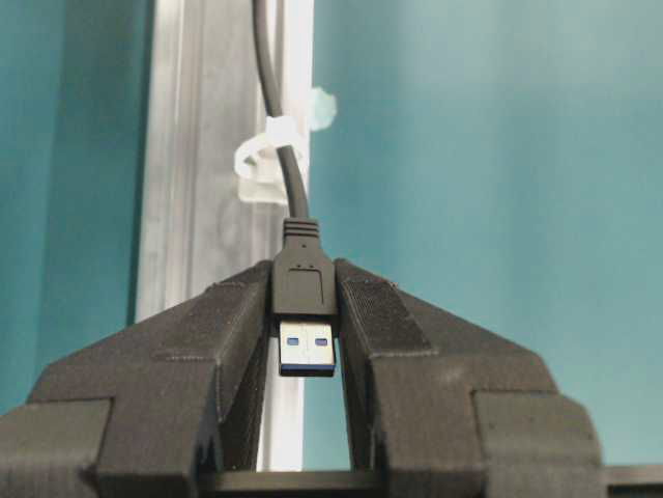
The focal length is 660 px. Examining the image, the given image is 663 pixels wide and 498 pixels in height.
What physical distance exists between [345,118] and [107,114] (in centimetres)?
9.8

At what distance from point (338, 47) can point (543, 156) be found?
0.098 m

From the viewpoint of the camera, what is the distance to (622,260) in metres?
0.271

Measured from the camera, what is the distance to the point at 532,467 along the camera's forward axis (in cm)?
6.9

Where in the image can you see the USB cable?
[307,285]

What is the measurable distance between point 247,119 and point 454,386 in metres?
0.195

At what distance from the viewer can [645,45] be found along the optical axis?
0.287 meters

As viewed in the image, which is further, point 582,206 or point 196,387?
point 582,206

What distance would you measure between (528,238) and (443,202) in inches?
1.48

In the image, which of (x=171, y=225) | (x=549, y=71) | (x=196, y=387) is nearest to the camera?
(x=196, y=387)

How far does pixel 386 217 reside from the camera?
26.9 centimetres

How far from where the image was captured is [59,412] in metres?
0.077

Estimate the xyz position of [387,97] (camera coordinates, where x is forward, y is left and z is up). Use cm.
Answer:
(27.7, -2.9, 6.3)

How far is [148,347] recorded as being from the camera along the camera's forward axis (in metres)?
0.094

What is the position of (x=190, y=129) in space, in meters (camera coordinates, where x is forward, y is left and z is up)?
(0.254, 0.049, 0.045)

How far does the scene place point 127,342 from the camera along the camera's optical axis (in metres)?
0.095

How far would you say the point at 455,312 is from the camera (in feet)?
0.865

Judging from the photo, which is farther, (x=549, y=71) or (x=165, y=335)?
(x=549, y=71)
